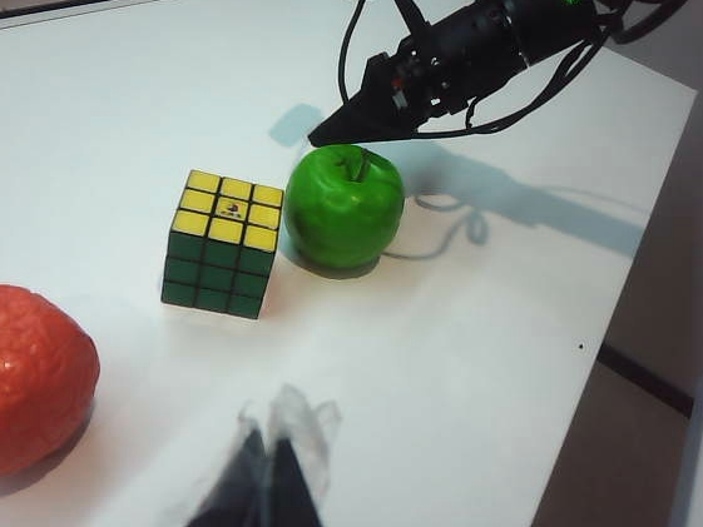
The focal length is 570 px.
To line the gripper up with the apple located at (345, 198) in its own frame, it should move 2.1 cm to the right and 7.3 cm down.
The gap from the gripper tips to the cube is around 21.9 cm.
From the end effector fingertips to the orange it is 15.5 cm.
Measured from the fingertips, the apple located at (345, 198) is 25.9 cm away.
